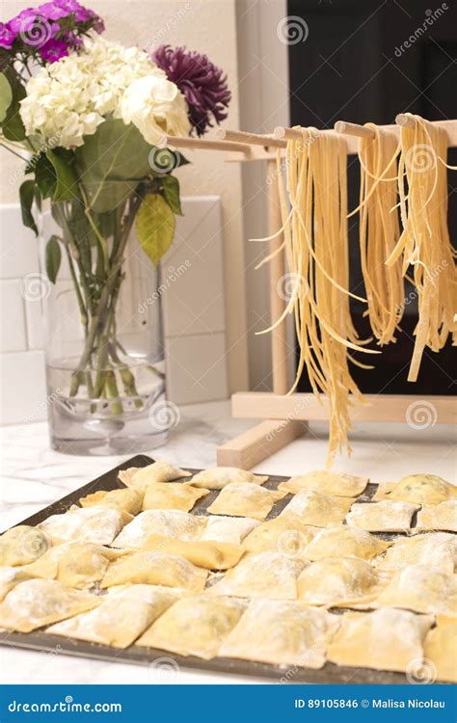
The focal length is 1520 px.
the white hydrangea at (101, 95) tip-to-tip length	0.14 metres
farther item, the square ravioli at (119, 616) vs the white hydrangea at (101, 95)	the white hydrangea
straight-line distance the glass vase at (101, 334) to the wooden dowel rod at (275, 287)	0.17 metres
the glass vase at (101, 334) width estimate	0.11 metres
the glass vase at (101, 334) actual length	0.24 metres
